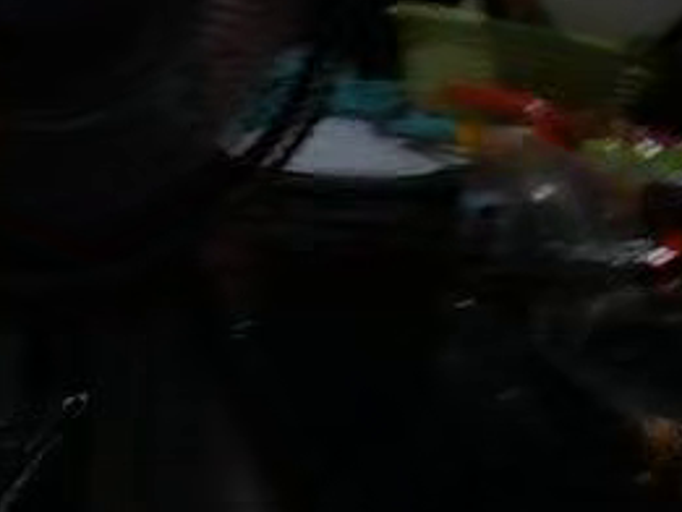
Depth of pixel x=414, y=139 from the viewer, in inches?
33.7
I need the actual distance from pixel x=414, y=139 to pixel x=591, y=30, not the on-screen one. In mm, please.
182
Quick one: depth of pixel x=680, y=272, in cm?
53.2
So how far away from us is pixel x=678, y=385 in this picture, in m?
0.446
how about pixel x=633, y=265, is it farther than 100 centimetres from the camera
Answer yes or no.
No.
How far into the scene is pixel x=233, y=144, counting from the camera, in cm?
54.0
